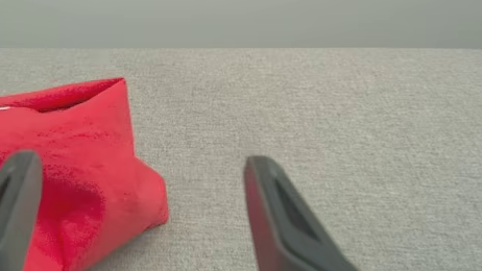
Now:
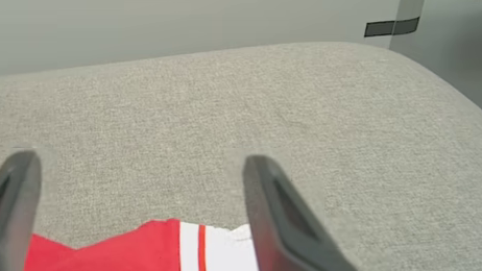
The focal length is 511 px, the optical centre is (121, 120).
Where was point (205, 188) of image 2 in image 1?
[420, 182]
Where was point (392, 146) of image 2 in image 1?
out of view
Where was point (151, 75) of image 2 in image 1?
[328, 62]
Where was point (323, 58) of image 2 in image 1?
out of view
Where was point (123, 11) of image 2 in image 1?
[275, 0]
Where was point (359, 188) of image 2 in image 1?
out of view
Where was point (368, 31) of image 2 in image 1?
out of view
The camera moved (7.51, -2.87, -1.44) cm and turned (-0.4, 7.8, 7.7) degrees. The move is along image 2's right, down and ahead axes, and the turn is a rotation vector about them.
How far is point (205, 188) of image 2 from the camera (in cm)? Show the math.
Same point in image 1: (420, 182)
Lens distortion: small
Without the rotation = (420, 182) rotated by (0.4, -7.8, -7.7) degrees = (338, 141)
Disparity in x = 338 − 205 = 133 px
Pixels from centre = 338 − 121 = 217 px
Depth = (focal length × move right − pixels from centre × move ahead) / disparity = (511 × 7.51 − 217 × (-1.44)) / 133 = (3837.61 − (-312.48)) / 133 = 4150.09 / 133 = 31.2 cm
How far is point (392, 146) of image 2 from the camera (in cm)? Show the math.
Same point in image 1: out of view, so can't triangulate
Depth ≈ 33.5 cm
